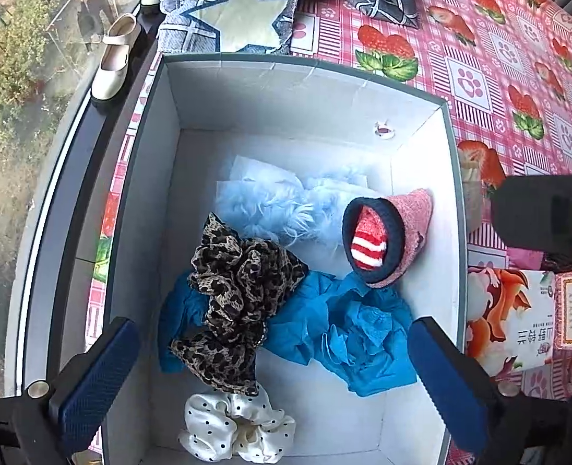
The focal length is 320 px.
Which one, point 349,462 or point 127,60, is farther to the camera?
point 127,60

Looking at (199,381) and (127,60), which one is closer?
(199,381)

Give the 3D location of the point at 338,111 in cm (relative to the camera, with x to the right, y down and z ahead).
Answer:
(4.2, -9.4, 23.6)

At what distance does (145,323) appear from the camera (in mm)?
206

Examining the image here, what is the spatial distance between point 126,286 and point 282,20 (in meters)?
0.30

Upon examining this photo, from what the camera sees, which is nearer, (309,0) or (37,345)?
(309,0)

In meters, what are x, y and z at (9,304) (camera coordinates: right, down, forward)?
(-0.635, 0.170, 0.522)

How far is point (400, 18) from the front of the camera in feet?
1.08

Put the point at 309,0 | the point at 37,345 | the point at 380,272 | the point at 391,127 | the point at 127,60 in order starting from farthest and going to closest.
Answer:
the point at 127,60 > the point at 37,345 > the point at 309,0 > the point at 391,127 > the point at 380,272

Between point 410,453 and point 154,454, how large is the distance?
0.19 meters

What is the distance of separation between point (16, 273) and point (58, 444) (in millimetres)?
741

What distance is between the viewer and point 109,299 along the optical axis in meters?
0.14

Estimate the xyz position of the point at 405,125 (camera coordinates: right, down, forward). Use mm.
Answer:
(99, -87, 239)

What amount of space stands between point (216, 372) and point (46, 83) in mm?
840

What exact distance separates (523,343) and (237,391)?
0.774 feet

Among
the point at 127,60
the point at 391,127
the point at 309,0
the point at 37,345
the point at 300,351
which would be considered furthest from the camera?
the point at 127,60

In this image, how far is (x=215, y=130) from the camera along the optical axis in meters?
0.27

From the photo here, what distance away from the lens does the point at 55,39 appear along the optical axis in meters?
0.56

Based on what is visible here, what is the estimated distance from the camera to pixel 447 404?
7.5 cm

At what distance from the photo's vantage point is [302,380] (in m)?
0.23

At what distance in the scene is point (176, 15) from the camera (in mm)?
260

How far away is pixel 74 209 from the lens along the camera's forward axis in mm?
574

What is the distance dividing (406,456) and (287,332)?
0.454ft
